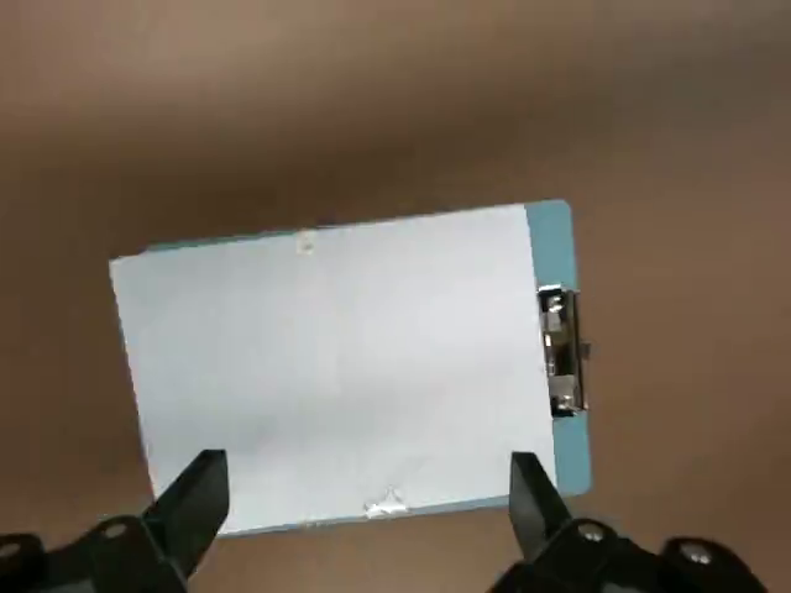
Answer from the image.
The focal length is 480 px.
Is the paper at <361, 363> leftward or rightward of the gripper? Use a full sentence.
Aligning the TCP with the paper at <361, 363> requires a shift to the left.
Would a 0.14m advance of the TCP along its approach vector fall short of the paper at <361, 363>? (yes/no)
yes
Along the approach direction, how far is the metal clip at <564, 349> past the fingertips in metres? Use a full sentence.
The fingertips would draw level with the metal clip at <564, 349> after a forward move of 0.195m.
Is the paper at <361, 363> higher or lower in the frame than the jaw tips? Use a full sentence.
In the frame, the paper at <361, 363> appears higher than the jaw tips.
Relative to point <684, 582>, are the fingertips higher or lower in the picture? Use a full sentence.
In the picture, the fingertips appear higher than point <684, 582>.
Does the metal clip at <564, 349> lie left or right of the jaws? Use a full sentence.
Relative to the gripper, the metal clip at <564, 349> is on the right.
